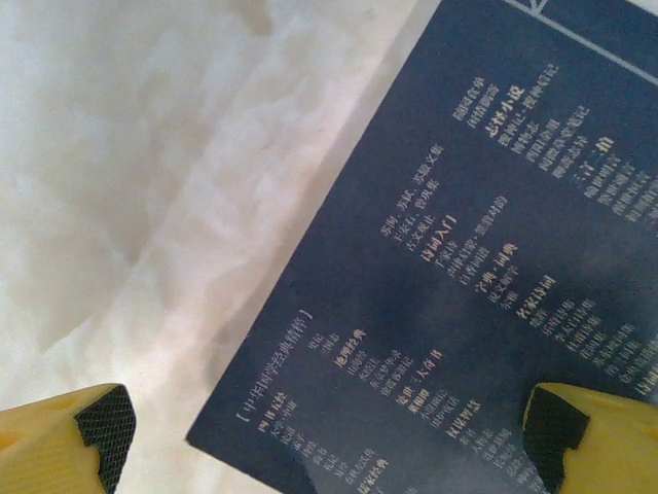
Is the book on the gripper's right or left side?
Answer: right
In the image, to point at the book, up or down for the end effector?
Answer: up
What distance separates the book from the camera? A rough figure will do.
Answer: 10 cm
